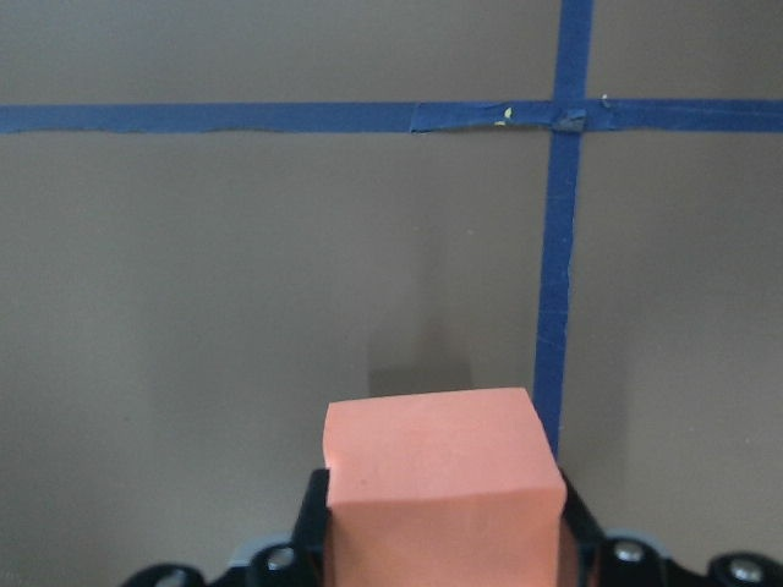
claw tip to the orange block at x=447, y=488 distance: 3 cm
